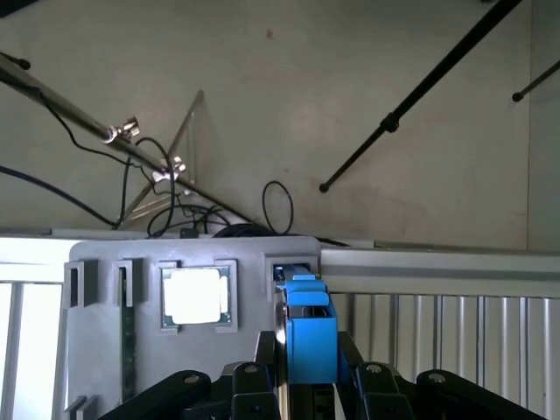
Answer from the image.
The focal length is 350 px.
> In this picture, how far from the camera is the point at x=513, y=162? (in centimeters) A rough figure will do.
122
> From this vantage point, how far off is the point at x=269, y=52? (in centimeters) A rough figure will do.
120
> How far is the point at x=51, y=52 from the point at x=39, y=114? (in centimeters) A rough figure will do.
21
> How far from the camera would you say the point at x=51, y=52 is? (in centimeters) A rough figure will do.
115
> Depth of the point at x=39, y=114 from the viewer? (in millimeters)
1135
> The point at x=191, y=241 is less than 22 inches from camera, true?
yes
